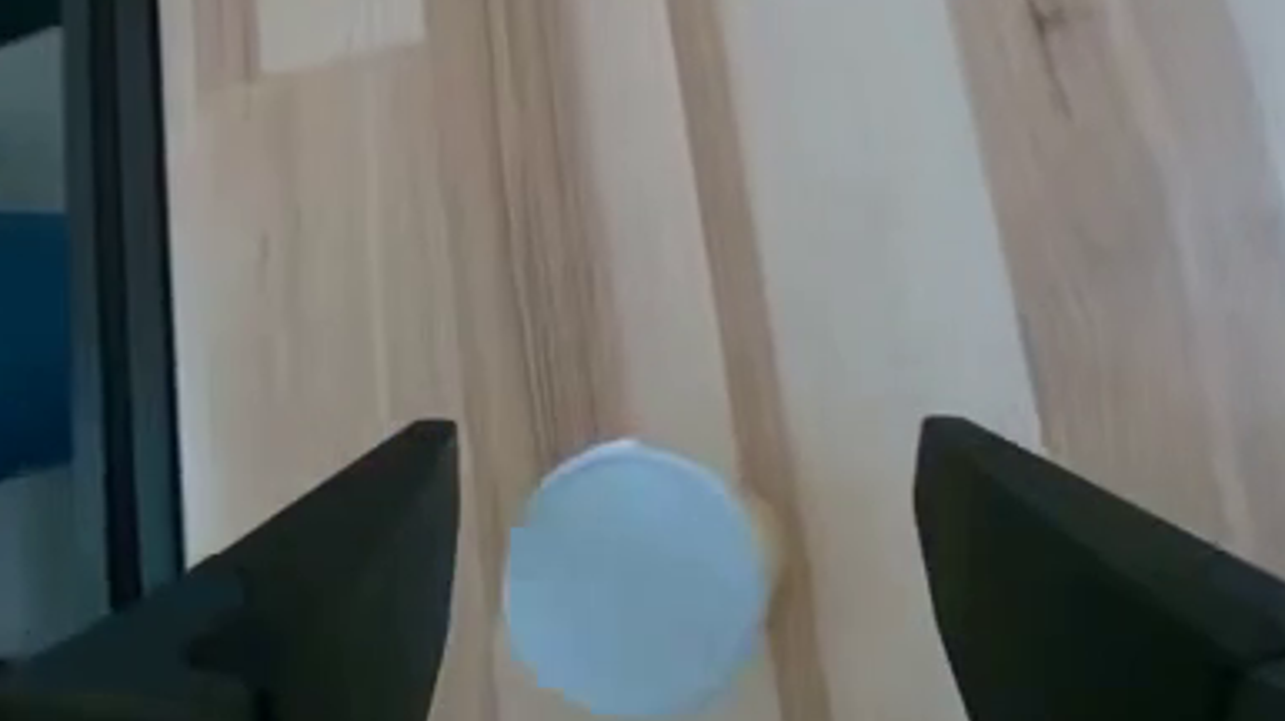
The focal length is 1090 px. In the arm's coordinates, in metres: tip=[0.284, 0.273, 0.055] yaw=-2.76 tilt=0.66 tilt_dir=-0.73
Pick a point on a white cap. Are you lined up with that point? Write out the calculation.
White cap: pixel (642, 559)
Spot straight below the gripper: (675, 463)
Error right in the image ≈ -0.004 m
Error up in the image ≈ -0.009 m
Image right, in the arm's axes = (cos(yaw), sin(yaw)) = (cos(-2.76), sin(-2.76)) = (-0.928, -0.372)
Image up, in the arm's axes = (-sin(yaw), cos(yaw)) = (0.372, -0.928)
Move = error right × image right + error up × image up = -0.004 × (-0.928, -0.372) + (-0.009) × (0.372, -0.928) = (0.000, 0.010) m
Goal = tip + move = (0.284, 0.273) + (0.000, 0.010) = (0.284, 0.283) m
Length of the move = √(0.000² + 0.010²) = 0.010 m
Lined up (within 0.02 m)? 0.010 < 0.02, so yes
